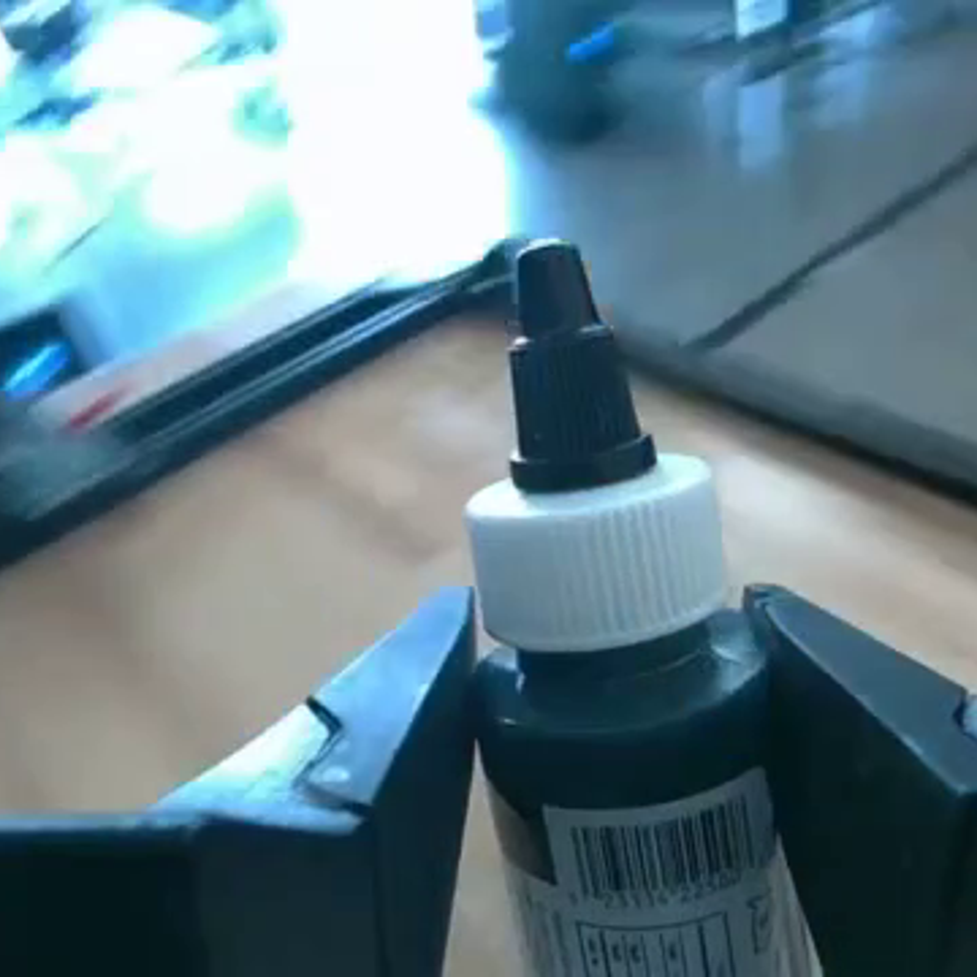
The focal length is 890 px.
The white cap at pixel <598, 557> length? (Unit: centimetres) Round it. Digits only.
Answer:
3
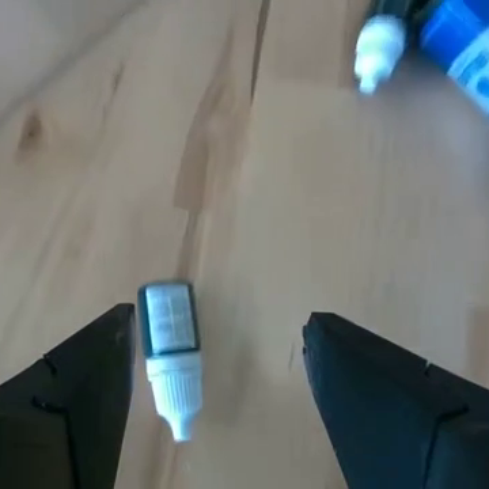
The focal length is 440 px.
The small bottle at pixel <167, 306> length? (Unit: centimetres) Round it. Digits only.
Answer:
5
